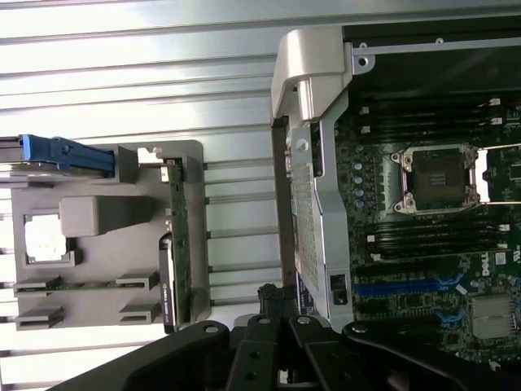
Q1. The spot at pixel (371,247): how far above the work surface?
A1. Its height is 3.5 centimeters.

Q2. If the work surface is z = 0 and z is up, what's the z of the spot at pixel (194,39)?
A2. Its height is 0.0 centimeters.

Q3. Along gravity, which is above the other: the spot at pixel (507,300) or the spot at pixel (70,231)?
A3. The spot at pixel (70,231) is higher.

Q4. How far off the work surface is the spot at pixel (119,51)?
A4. Its height is 0.0 centimeters.

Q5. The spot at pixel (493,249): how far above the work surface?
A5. It's 2.3 centimeters up.

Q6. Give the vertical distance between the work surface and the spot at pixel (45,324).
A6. Its height is 3.2 centimeters.

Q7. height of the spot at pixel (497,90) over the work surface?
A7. It's 2.8 centimeters up.

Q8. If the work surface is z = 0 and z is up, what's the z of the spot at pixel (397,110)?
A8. Its height is 2.0 centimeters.

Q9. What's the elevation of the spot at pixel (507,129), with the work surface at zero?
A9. It's 1.5 centimeters up.

